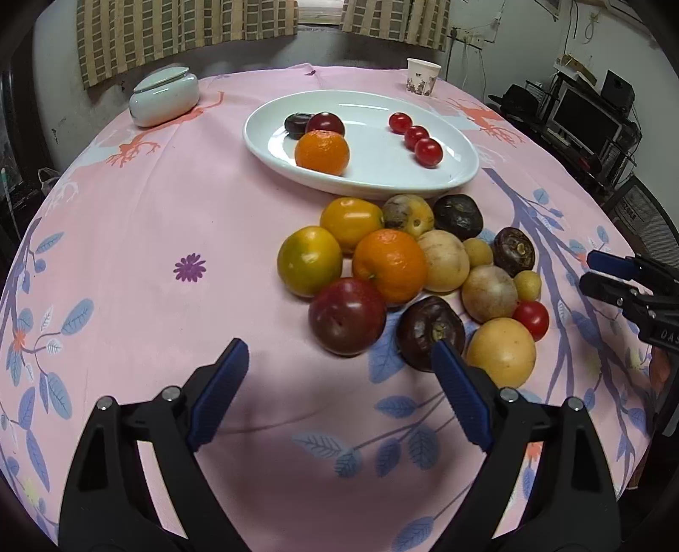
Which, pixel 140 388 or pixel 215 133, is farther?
pixel 215 133

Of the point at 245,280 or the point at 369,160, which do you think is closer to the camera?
the point at 245,280

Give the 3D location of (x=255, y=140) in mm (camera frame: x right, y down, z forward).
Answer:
(-83, -132, 222)

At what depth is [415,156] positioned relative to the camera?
0.26 meters

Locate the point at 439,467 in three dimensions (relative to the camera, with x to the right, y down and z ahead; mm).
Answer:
(53, 102, 103)

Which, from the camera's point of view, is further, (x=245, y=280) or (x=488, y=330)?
(x=245, y=280)

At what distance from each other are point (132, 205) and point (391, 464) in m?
0.29

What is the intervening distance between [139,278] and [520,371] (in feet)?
0.83

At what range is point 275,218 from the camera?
0.20 meters

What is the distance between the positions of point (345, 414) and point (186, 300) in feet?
0.39

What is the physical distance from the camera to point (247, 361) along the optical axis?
4.35 inches

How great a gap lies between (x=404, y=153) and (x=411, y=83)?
1.011 ft

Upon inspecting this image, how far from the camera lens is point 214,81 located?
0.43 metres

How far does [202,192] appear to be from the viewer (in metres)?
0.21

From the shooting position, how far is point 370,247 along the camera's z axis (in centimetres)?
14.1

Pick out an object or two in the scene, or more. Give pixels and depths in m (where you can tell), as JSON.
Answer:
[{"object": "pink tablecloth", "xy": [169, 221], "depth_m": 0.184}, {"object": "dark red plum", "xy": [325, 123], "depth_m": 0.223}, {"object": "white oval plate", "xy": [446, 178]}, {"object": "dark brown fruit", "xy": [297, 125], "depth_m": 0.246}]

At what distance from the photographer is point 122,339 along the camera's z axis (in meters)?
0.12

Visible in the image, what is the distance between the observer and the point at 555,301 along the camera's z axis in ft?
0.57
